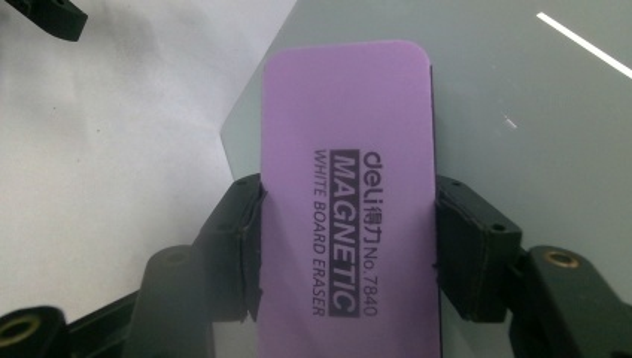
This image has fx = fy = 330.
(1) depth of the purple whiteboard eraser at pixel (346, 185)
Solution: Close to 7.9 cm.
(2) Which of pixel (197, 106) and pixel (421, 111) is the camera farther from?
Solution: Pixel (197, 106) is the more distant one.
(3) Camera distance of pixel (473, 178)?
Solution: That's 10.9 cm.
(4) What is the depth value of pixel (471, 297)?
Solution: 6.8 cm, roughly.
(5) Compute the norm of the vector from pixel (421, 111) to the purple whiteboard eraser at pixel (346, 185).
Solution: Straight line: 2.6 cm.
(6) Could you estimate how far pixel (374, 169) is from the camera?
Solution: Estimated at 7.9 cm.
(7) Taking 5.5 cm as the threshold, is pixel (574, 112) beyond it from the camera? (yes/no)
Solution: yes
